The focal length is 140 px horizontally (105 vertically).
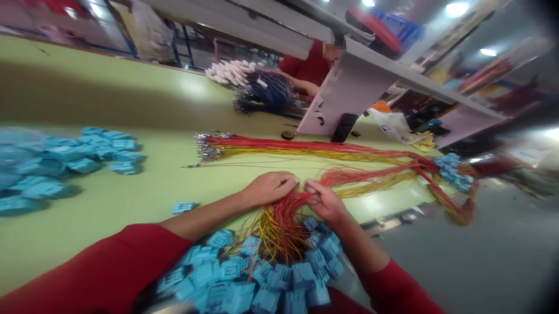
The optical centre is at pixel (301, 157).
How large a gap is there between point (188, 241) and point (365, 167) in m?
0.566

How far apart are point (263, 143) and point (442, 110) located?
7.541 feet

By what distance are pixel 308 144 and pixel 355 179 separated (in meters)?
0.239

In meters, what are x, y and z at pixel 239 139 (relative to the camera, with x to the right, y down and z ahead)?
(-0.192, -0.073, 0.426)

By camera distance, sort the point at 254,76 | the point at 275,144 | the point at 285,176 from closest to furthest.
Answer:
the point at 285,176, the point at 275,144, the point at 254,76

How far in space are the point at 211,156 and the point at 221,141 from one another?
2.54 inches

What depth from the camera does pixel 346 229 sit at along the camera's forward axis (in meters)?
0.282

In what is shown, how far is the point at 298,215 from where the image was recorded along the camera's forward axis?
1.052 feet

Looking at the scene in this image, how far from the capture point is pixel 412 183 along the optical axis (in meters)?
0.603

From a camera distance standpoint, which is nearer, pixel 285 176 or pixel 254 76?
pixel 285 176

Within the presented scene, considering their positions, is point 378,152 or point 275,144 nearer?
point 275,144

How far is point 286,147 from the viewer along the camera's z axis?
0.466 metres

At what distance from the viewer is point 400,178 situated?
0.585 m

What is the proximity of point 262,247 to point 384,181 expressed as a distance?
1.598ft

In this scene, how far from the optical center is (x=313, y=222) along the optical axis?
0.302m

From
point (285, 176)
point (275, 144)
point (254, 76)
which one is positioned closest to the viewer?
point (285, 176)

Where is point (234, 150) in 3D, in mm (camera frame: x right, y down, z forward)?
(-190, -23, 389)

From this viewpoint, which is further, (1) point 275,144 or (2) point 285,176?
(1) point 275,144

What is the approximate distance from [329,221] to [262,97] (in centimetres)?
66.8

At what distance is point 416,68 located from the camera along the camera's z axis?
316 mm

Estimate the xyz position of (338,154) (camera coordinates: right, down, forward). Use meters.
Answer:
(0.140, -0.015, 0.545)

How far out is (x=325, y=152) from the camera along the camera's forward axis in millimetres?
522

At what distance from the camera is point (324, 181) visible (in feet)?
1.161
